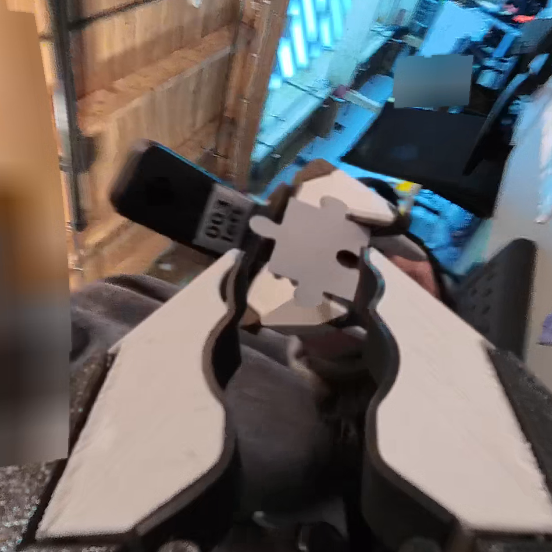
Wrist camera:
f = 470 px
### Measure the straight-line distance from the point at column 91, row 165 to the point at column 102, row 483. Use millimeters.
The distance is about 4528 millimeters.

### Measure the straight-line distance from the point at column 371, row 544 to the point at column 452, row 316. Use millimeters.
The distance is about 246 millimeters.

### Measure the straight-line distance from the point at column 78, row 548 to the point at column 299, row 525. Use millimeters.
The distance is about 295 millimeters.

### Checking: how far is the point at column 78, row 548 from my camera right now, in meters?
Maybe 0.061 meters.

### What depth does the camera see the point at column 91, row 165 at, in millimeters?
Maybe 4214 millimeters.

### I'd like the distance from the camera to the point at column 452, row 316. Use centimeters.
Somewhere near 10.0 centimeters.

